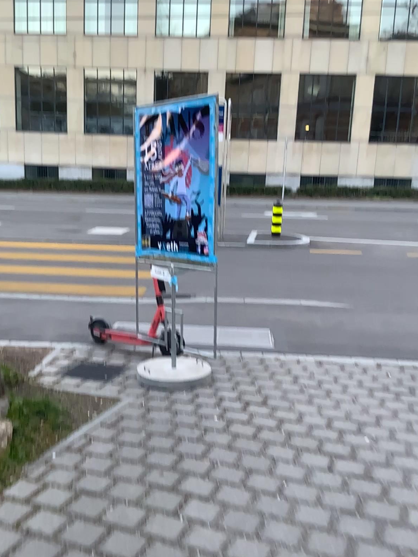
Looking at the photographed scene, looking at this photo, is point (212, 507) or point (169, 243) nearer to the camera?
point (212, 507)

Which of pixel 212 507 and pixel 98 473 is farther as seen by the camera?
pixel 98 473

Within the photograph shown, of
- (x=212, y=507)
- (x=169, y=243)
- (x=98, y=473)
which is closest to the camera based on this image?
(x=212, y=507)

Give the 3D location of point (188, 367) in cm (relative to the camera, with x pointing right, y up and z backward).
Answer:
(-17, -74, -472)

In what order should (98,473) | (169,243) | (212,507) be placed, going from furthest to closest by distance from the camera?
(169,243) → (98,473) → (212,507)

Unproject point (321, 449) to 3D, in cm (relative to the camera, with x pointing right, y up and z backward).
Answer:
(67, -102, -343)

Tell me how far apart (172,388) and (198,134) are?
194 centimetres

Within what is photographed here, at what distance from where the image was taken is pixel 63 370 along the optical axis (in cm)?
452

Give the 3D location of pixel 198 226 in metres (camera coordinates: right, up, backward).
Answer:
(-0.08, 0.40, -4.34)

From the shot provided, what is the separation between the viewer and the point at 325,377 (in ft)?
15.8

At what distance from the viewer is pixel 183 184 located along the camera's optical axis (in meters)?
4.41

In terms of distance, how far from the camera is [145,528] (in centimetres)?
252

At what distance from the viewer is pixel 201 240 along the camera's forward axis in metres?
4.35

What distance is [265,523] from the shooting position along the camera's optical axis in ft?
8.60

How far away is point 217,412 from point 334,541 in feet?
4.92

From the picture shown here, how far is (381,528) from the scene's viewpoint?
104 inches

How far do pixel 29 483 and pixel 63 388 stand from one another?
4.45 ft

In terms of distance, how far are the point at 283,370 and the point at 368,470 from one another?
1843 mm

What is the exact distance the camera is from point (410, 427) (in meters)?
3.78

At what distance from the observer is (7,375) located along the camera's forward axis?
3.69 m

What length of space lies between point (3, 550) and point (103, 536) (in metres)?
0.41

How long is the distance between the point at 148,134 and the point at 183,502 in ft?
9.72
